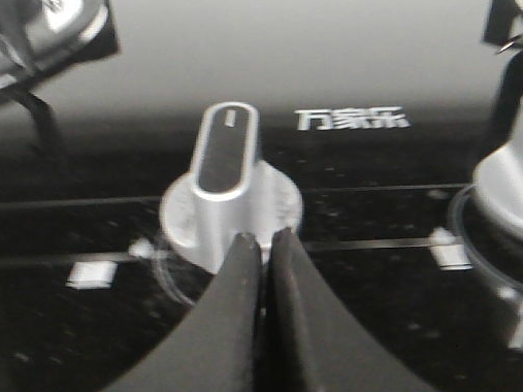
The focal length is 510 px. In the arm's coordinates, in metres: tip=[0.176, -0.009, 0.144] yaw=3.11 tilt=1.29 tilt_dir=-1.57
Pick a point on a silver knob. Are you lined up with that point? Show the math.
Silver knob: at (227, 177)
Where the gripper would land if lowered straight down: (273, 359)
Error right in the picture ~ -0.010 m
Error up in the picture ~ 0.026 m
Picture right, in the arm's axes = (cos(yaw), sin(yaw)) = (cos(3.11), sin(3.11)) = (-1.000, 0.032)
Picture up, in the arm's axes = (-sin(yaw), cos(yaw)) = (-0.032, -1.000)
Move = error right * picture right + error up * picture up = -0.010 * (-1.000, 0.032) + 0.026 * (-0.032, -1.000) = (0.009, -0.026) m
Goal = tip + move = (0.176, -0.009) + (0.009, -0.026) = (0.185, -0.035) m
Distance to move = sqrt(0.009**2 + (-0.026)**2) = 0.028 m
Lined up (within 0.02 m)? 0.028 >= 0.02, so no
